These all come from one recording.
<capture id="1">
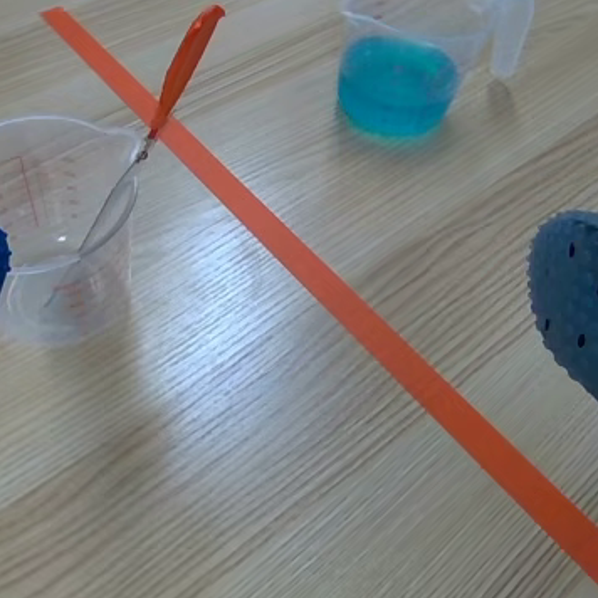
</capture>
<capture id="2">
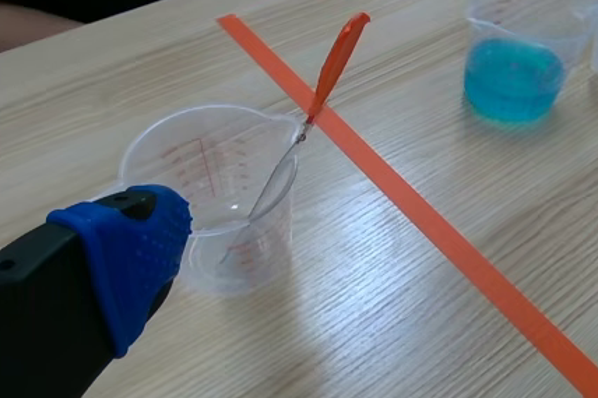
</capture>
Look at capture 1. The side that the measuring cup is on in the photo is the right.
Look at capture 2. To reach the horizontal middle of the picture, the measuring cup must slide left.
